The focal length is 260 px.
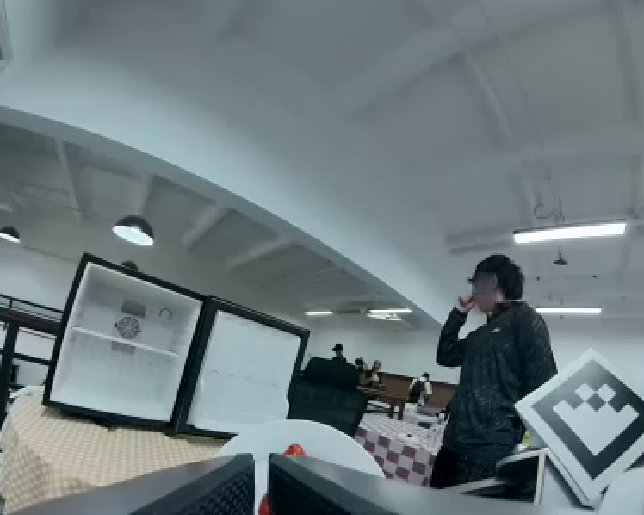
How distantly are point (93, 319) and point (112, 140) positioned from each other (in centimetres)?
131.9

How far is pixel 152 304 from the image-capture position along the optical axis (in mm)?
844

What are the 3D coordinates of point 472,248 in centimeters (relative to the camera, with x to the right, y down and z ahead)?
(249.8, -22.4, 431.7)

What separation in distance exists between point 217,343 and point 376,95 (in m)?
2.78

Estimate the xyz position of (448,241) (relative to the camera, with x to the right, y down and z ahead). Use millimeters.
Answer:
(2092, -310, 4390)

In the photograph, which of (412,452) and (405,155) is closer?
(412,452)

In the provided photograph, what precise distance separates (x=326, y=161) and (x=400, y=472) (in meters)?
2.70

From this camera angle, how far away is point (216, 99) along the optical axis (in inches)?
78.72

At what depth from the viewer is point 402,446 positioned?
1.32m

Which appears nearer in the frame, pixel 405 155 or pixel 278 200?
pixel 278 200

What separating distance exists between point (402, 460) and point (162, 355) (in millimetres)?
1471

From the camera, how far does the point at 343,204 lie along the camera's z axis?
2743mm

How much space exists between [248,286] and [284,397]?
16.307ft

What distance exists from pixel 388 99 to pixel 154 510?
10.302 ft

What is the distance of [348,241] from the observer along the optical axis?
104.95 inches

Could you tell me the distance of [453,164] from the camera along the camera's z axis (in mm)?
3162

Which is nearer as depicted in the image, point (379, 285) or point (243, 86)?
point (243, 86)

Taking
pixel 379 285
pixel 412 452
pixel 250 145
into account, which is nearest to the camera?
pixel 412 452

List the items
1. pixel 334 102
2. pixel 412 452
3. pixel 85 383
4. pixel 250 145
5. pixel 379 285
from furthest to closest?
pixel 379 285, pixel 334 102, pixel 250 145, pixel 412 452, pixel 85 383

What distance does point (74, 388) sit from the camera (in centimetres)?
52.1

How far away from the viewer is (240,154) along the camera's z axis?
2.01 meters

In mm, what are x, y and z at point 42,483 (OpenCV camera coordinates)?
(-546, 426, 193)

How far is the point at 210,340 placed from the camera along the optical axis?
28.96 inches
